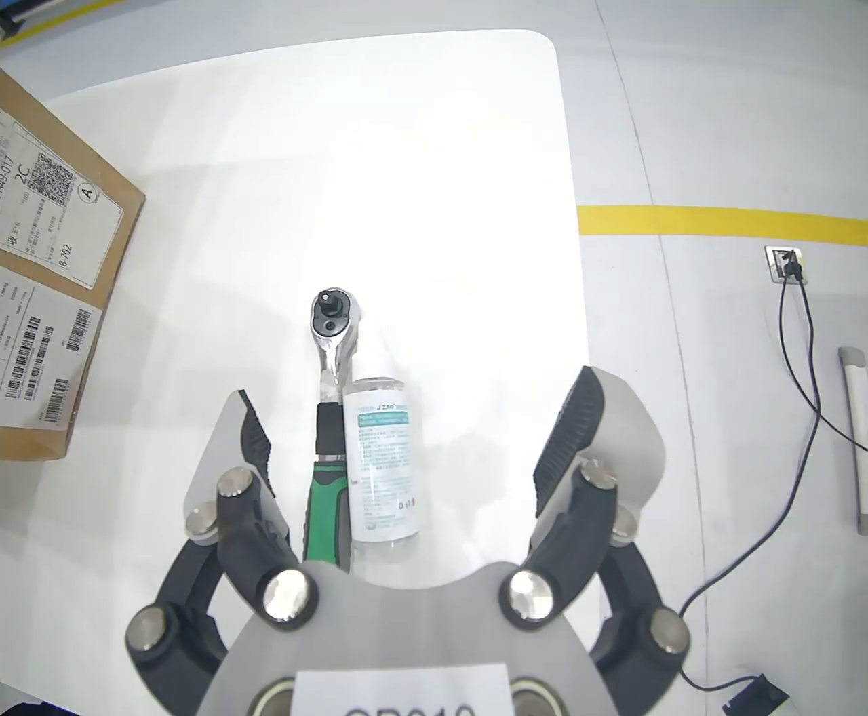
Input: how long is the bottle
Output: Roughly 15.9 cm
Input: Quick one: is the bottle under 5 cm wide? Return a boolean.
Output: True
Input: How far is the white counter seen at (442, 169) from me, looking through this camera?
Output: Roughly 26.8 cm
